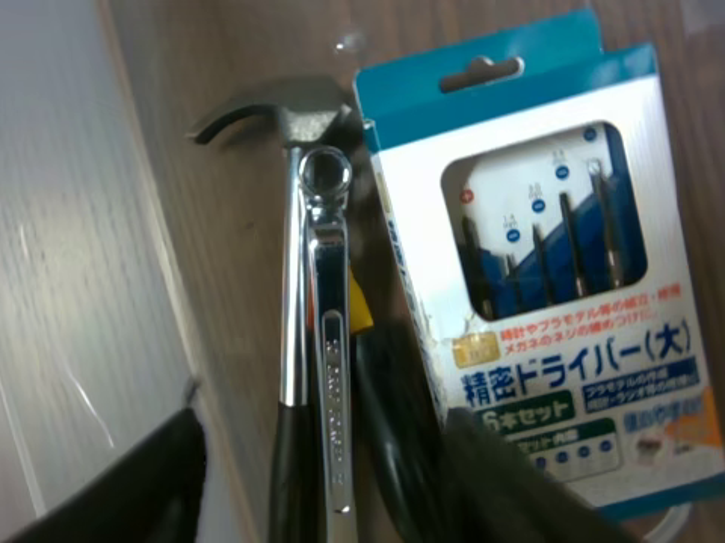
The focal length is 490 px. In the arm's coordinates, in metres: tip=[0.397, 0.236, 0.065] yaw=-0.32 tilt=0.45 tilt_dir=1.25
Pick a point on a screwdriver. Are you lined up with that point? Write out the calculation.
Screwdriver: at (562, 198)
Where the gripper would land: (321, 387)
Error right in the picture ≈ 0.067 m
Error up in the picture ≈ 0.057 m
Picture right, in the arm's axes = (cos(yaw), sin(yaw)) = (cos(-0.32), sin(-0.32)) = (0.949, -0.315)
Picture up, in the arm's axes = (-sin(yaw), cos(yaw)) = (0.315, 0.949)
Move = error right × picture right + error up × picture up = 0.067 × (0.949, -0.315) + 0.057 × (0.315, 0.949) = (0.082, 0.033) m
Target = tip + move = (0.397, 0.236) + (0.082, 0.033) = (0.479, 0.269) m
Distance to move = √(0.082² + 0.033²) = 0.088 m
Lined up (within 0.02 m)? 0.088 ≥ 0.02, so no
